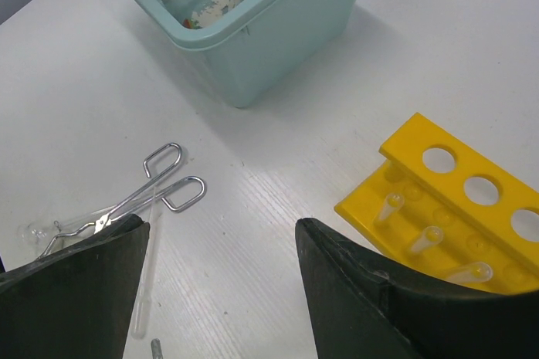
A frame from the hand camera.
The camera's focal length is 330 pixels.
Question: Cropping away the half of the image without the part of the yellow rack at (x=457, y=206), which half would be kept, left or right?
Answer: right

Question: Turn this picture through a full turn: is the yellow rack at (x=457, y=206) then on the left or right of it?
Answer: right

